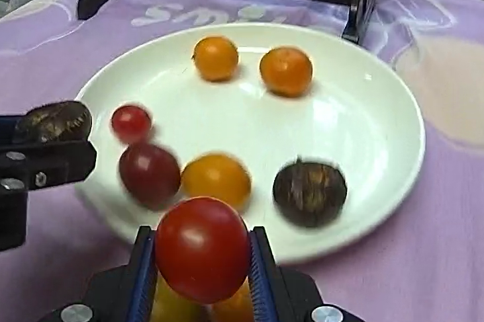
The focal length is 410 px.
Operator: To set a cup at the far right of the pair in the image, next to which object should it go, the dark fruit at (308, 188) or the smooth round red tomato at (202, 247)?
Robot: The dark fruit.
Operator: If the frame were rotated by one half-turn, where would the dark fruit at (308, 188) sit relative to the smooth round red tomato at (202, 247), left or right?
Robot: Left.
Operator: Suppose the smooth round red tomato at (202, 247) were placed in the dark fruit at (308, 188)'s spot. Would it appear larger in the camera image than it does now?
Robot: No.
